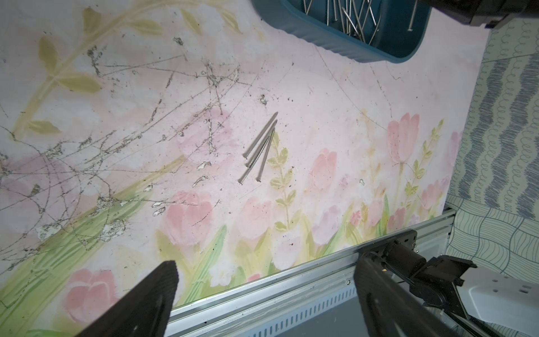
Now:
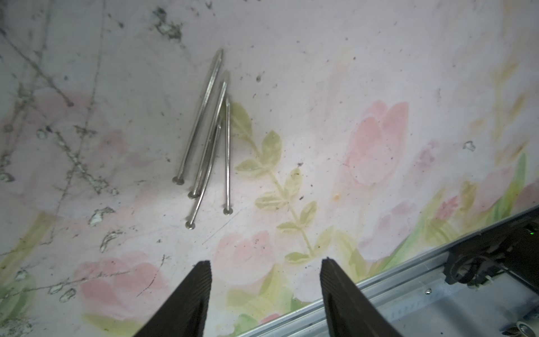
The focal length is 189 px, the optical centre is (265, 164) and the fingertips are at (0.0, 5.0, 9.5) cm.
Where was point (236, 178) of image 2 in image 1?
[266, 165]
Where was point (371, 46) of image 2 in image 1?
[324, 126]
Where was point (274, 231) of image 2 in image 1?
[274, 203]
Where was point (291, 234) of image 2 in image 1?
[281, 207]
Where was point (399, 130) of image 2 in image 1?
[333, 163]
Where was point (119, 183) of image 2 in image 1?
[220, 151]
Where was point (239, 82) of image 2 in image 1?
[279, 124]
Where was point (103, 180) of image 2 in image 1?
[215, 148]
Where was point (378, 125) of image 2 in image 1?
[325, 158]
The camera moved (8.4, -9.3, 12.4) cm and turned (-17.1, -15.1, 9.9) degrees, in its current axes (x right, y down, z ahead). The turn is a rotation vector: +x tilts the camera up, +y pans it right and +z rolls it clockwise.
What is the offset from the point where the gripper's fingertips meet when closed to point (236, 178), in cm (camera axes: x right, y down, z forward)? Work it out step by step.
Same point in image 1: (266, 165)
Lens distortion: small
Corrected for the turn = (266, 165) rotated by (17.1, 15.1, -9.9) degrees = (313, 101)
Shift in x = 313 − 236 = 77 px
Pixels from centre = 313 − 265 = 48 px
Depth = (focal length × move right − pixels from centre × move ahead) ÷ shift = (189 × 8.4 − 48 × 12.4) ÷ 77 = (1587.6 − 595.2) ÷ 77 = 992.4 ÷ 77 = 12.9 cm
Right of the camera = (x − centre x) × depth ÷ focal length = (236 − 265) × 12.9 ÷ 189 = -2.0 cm
Down from the camera = (y − centre y) × depth ÷ focal length = (178 − 164) × 12.9 ÷ 189 = 1.0 cm
From the fingertips = (right, down, depth) − fingertips = (-2.0, 1.0, 12.9) − (0.0, 5.0, 9.5) = (-2.0, -4.0, 3.4) cm
Between the fingers? no
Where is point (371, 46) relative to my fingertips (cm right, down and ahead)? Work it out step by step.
Same point in image 1: (324, 126)
Lens distortion: small
Corrected for the turn = (324, 126) rotated by (17.1, 15.1, -9.9) degrees = (383, 33)
Shift in y = 33 − 46 = -13 px
Pixels from centre = 33 − 164 = -131 px
Depth = (focal length × move down − pixels from centre × move ahead) ÷ shift = (189 × (-9.3) − (-131) × 12.4) ÷ (-13) = (-1757.7 − (-1624.4)) ÷ (-13) = -133.3 ÷ (-13) = 10.3 cm
Right of the camera ≈ 5.7 cm
Down from the camera ≈ -6.0 cm
From the fingertips = (right, down, depth) − fingertips = (5.7, -6.0, 10.3) − (0.0, 5.0, 9.5) = (5.7, -11.0, 0.8) cm
Between the fingers? no
